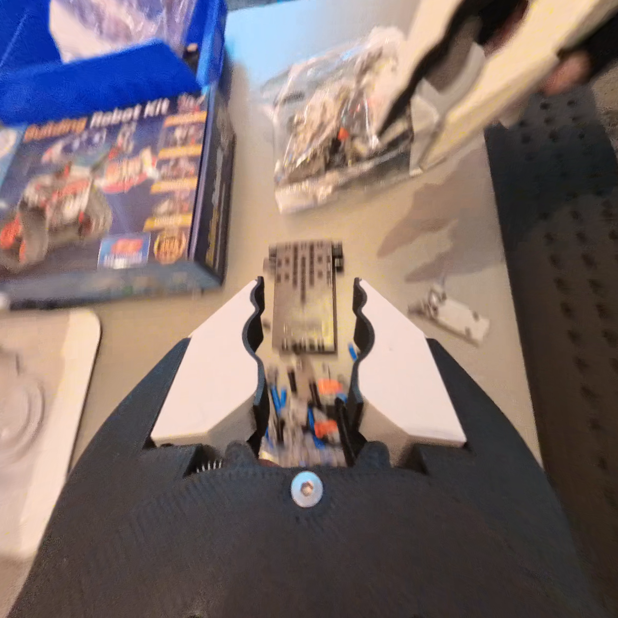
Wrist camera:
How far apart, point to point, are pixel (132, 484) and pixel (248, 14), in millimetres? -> Around 636 millimetres
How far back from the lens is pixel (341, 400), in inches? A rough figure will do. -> Around 9 inches
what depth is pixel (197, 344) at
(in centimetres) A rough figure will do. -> Around 9 centimetres
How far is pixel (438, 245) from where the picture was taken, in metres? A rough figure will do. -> Around 0.26 metres
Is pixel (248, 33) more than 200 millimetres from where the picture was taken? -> Yes
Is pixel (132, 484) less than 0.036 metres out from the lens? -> No
